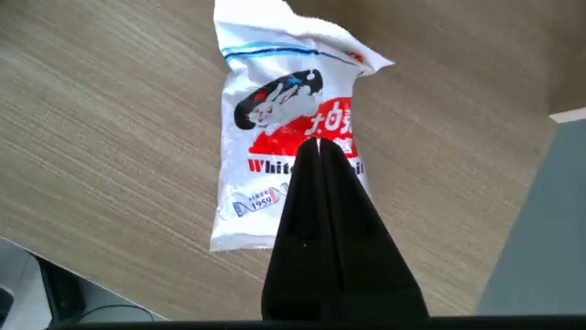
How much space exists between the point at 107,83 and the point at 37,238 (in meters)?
0.134

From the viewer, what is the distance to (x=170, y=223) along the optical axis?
0.803 ft

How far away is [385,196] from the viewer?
274mm

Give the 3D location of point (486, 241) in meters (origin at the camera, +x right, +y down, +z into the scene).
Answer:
(0.182, 0.073, 0.282)

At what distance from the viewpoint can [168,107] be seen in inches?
9.92

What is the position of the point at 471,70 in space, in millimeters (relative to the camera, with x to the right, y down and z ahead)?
(169, -90, 284)

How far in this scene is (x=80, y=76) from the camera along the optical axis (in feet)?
0.799

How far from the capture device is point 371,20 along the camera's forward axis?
0.273m

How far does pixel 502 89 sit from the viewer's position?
0.289 m

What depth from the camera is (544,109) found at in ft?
0.979

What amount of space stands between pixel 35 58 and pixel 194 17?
0.131m

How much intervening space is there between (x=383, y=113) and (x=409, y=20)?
89 millimetres

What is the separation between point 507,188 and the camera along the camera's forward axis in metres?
0.289

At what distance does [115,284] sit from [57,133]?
130 mm

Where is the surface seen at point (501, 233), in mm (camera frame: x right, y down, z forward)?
(199, 66, 285)

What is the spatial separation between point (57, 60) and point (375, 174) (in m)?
0.285

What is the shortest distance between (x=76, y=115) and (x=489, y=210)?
1.229ft

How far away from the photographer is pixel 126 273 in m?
0.236
